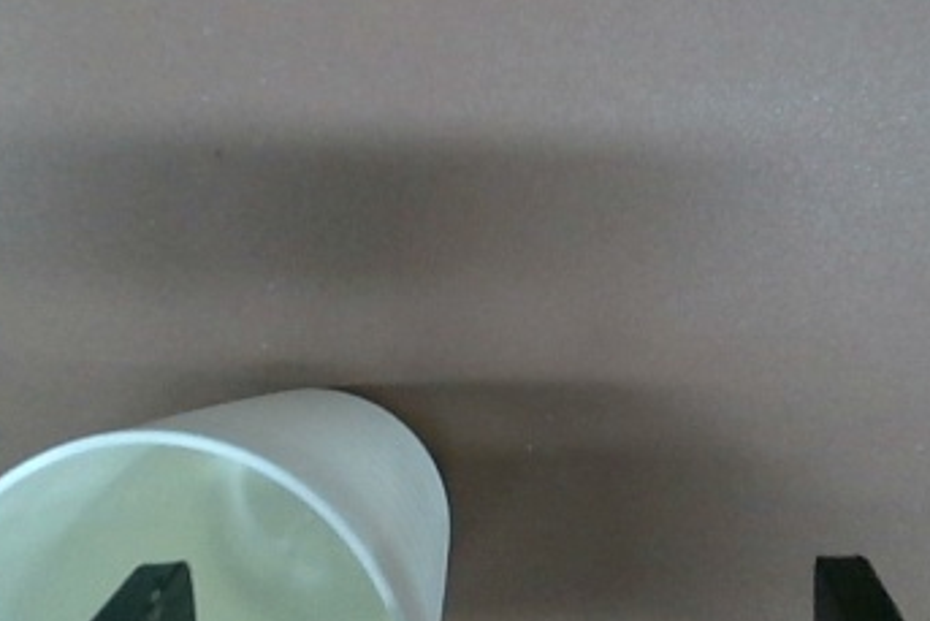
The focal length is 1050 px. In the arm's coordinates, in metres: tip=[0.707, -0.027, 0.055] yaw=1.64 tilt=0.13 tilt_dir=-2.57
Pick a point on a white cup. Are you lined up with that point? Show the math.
White cup: pixel (286, 551)
Going straight down, the gripper lands at: (536, 476)
Error right in the image ~ -0.053 m
Error up in the image ~ -0.015 m
Image right, in the arm's axes = (cos(yaw), sin(yaw)) = (cos(1.64), sin(1.64)) = (-0.069, 0.998)
Image up, in the arm's axes = (-sin(yaw), cos(yaw)) = (-0.998, -0.069)
Move = error right * image right + error up * image up = -0.053 * (-0.069, 0.998) + (-0.015) * (-0.998, -0.069) = (0.019, -0.052) m
New position = tip + move = (0.707, -0.027) + (0.019, -0.052) = (0.726, -0.079) m
Distance to move = sqrt(0.019**2 + (-0.052)**2) = 0.055 m
Lined up (within 0.02 m)? 0.055 >= 0.02, so no
